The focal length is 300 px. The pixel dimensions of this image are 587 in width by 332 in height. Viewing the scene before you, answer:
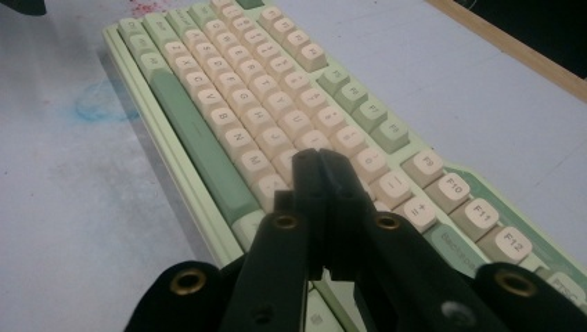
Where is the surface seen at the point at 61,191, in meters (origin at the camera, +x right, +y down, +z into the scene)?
(-0.132, 0.015, 0.170)

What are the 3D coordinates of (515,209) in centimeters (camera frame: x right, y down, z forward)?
(12.7, 2.5, 17.0)

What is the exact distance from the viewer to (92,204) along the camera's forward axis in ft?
0.55

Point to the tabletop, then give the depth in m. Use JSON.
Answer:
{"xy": [69, 227], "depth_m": 0.159}

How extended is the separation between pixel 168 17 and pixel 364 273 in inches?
9.80

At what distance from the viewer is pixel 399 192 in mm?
160

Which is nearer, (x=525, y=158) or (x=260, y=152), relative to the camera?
(x=260, y=152)

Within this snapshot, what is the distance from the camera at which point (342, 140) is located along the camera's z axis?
0.18 metres

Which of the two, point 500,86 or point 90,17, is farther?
point 500,86

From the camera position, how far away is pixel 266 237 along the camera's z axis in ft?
0.22

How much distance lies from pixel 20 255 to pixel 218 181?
0.338ft

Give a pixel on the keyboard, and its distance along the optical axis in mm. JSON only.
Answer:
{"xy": [276, 111], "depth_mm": 191}

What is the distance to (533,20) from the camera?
134.9 cm

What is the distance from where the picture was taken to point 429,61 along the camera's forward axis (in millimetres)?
307

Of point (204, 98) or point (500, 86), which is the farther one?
point (500, 86)

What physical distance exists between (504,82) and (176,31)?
31.5 cm

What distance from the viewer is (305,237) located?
0.223ft

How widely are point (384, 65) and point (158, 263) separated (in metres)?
0.26

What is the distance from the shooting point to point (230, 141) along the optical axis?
0.560ft
